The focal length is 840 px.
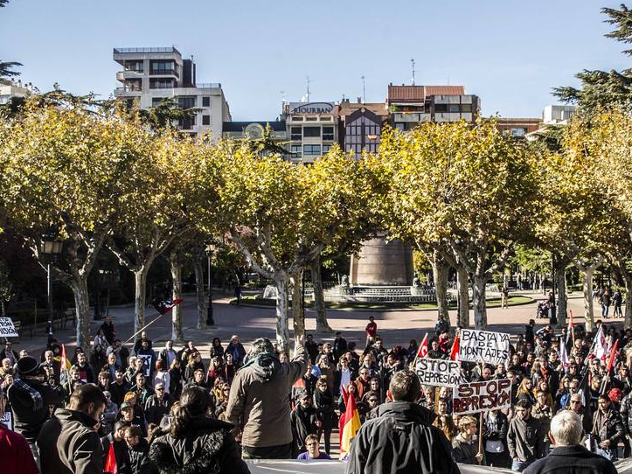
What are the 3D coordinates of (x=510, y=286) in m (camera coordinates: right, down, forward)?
(16.79, 4.26, 71.23)

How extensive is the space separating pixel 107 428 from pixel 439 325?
14.3m

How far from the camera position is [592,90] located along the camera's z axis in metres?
41.2

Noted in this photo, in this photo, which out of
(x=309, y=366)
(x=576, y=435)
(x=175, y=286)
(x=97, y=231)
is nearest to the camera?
(x=576, y=435)

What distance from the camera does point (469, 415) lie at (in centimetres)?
989

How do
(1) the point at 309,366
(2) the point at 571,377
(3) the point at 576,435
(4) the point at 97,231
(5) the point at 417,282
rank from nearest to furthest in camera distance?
(3) the point at 576,435, (2) the point at 571,377, (1) the point at 309,366, (4) the point at 97,231, (5) the point at 417,282

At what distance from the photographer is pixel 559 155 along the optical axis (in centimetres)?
3135

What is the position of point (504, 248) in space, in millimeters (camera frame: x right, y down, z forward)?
(7419, 464, 32527)

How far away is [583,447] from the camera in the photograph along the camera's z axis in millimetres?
4504

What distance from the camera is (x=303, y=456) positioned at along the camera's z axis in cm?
875

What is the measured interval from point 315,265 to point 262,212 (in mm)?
7139

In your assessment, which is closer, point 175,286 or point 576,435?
point 576,435

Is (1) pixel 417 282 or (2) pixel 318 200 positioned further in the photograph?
(1) pixel 417 282

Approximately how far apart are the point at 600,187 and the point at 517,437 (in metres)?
20.8

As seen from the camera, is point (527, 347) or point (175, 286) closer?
point (527, 347)

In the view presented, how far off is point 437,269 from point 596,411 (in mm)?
20913

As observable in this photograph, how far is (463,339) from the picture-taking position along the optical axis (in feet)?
47.4

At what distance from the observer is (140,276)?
30262 mm

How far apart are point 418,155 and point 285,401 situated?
72.3 feet

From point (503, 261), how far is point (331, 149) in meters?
15.5

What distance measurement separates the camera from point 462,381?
11.6 metres

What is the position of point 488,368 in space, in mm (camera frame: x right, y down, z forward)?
(3757, 2871, 18059)

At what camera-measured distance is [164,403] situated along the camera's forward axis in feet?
46.4
